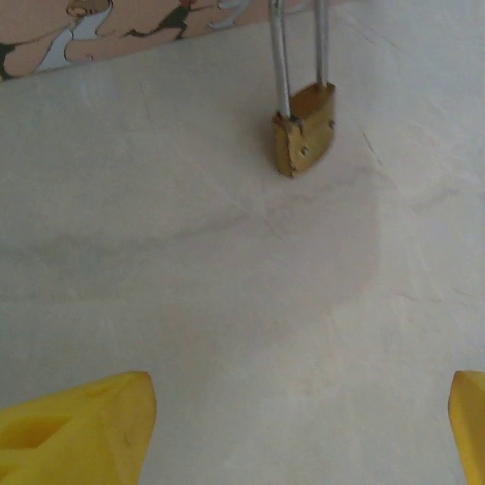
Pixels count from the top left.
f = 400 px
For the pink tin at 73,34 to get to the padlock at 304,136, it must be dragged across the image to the right.
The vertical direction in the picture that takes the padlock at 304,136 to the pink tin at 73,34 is up.
